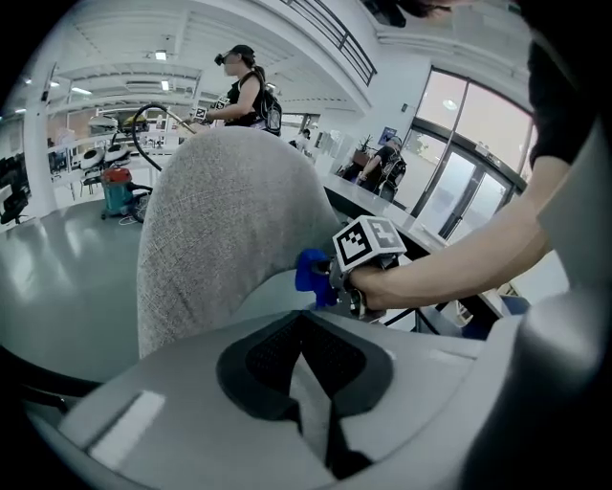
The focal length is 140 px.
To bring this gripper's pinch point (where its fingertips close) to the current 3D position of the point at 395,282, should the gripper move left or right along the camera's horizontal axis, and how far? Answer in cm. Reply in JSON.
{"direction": "right", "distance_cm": 11.1}

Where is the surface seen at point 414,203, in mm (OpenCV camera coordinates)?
(2476, -877, 2655)

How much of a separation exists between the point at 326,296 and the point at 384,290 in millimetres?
172

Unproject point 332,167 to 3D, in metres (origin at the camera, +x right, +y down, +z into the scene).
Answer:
(0.696, -1.775, 3.095)

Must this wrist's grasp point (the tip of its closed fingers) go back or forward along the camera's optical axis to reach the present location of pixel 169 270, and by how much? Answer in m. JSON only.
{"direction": "back", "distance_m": 0.021}

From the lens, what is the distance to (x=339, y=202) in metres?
0.36

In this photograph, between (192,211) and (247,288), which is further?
(247,288)

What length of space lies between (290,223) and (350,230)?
0.11 metres

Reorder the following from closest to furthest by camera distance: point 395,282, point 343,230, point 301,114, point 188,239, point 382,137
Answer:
point 188,239 < point 395,282 < point 343,230 < point 382,137 < point 301,114

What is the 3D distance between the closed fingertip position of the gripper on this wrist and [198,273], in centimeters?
11.4

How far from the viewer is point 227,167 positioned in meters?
0.14

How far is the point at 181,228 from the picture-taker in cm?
10.1

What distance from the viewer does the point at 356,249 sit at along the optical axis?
19.6cm

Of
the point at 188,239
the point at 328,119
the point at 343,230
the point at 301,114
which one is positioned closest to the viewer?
the point at 188,239

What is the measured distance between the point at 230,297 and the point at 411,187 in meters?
3.75

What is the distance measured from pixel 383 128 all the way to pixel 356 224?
12.475 feet

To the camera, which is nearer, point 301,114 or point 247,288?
point 247,288

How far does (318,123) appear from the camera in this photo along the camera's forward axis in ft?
11.24

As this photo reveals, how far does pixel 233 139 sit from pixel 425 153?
3960 mm

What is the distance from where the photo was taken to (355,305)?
0.21m

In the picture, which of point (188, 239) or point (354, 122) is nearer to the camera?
point (188, 239)

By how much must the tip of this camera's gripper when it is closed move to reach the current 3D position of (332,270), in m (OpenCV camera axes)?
(0.041, -0.008, 0.121)

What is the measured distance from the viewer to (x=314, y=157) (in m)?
3.35

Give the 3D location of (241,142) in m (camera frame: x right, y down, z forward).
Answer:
(-0.073, -0.122, 0.145)

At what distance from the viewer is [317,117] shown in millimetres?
3558

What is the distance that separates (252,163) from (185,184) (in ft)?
0.30

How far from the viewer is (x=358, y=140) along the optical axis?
2.86 metres
